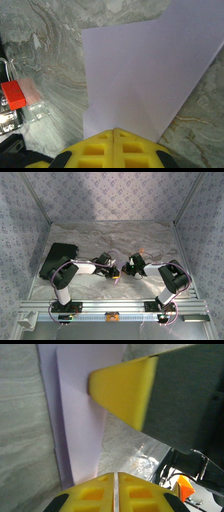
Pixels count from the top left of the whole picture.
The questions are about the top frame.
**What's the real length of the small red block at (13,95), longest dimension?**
Approximately 6.7 centimeters.

